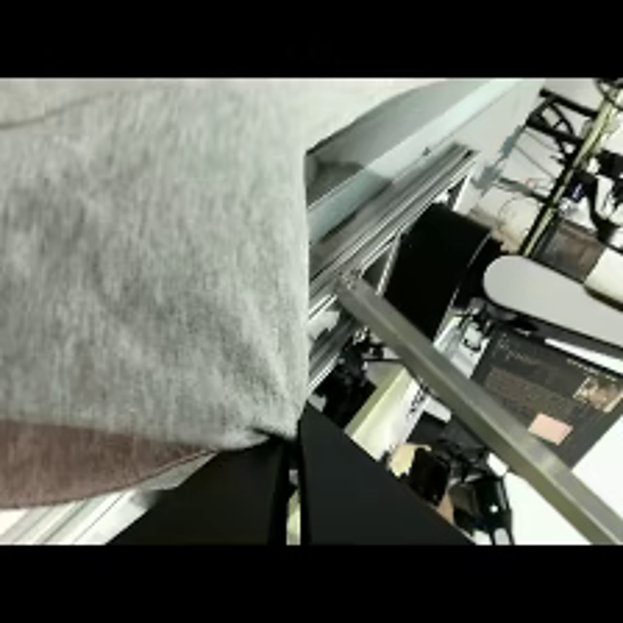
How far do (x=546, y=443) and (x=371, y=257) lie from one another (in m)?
1.401

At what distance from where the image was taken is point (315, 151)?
481 millimetres

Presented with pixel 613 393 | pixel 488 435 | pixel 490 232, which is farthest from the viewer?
pixel 613 393

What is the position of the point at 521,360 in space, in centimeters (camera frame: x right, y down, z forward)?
(57.1, 9.4, 165.0)

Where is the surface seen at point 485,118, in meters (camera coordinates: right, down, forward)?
(0.241, -0.253, 0.826)

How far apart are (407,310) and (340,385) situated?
4.96 inches

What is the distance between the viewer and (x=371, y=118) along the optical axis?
532 millimetres

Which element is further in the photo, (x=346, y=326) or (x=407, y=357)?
(x=346, y=326)

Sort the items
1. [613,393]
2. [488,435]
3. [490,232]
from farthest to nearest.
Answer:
1. [613,393]
2. [490,232]
3. [488,435]

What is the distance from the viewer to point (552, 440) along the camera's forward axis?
1.801m

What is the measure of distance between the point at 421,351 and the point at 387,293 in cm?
21.3

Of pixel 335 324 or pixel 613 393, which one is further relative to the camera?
pixel 613 393

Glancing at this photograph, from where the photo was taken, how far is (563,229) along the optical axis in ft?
9.398

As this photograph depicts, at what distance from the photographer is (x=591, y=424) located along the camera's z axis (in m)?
1.720

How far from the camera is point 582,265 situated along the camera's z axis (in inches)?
113.46

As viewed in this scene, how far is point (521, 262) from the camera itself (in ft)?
2.141

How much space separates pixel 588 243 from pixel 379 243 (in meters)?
2.491

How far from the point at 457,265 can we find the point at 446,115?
0.485 ft

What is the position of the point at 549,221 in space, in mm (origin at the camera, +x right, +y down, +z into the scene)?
(1102, -431, 2841)

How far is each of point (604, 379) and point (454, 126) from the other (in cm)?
111.6

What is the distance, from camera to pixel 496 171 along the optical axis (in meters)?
1.129

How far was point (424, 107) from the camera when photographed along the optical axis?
0.607 metres

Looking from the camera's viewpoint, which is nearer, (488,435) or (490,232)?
(488,435)
